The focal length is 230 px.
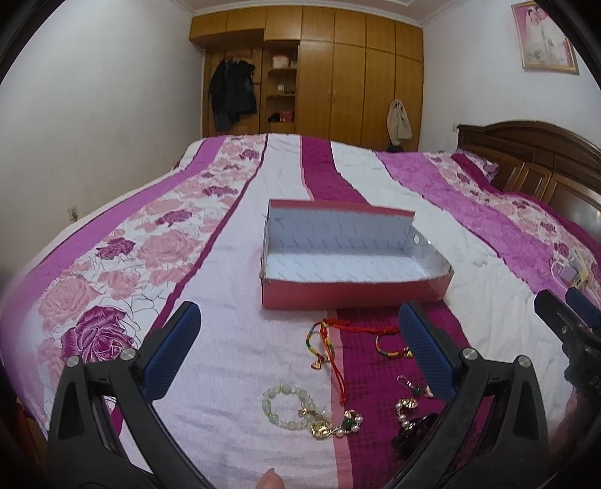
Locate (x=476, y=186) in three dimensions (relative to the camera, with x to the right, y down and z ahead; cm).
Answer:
(113.2, -33.4, 109.7)

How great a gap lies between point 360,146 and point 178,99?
2303mm

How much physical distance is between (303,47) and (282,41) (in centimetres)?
30.8

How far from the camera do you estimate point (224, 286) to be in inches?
11.80

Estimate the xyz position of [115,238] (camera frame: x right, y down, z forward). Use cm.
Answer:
(-39.1, -0.3, 38.5)

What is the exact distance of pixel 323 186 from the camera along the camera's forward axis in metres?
0.79

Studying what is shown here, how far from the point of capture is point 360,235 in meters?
0.41

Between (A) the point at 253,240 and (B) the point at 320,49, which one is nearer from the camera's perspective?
(A) the point at 253,240

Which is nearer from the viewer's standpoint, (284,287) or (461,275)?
(284,287)

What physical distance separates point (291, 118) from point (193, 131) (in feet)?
4.46

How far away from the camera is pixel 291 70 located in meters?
2.38

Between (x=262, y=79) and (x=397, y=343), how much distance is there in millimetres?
3376

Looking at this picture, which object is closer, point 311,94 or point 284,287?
point 284,287

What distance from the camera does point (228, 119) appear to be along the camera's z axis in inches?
109.59

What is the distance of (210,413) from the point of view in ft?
0.48

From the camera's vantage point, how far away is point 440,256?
0.32 metres

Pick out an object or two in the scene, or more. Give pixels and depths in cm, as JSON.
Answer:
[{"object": "bed", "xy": [225, 301], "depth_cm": 27.5}, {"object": "empty box", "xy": [353, 259], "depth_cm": 38.6}]

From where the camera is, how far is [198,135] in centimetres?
287.0
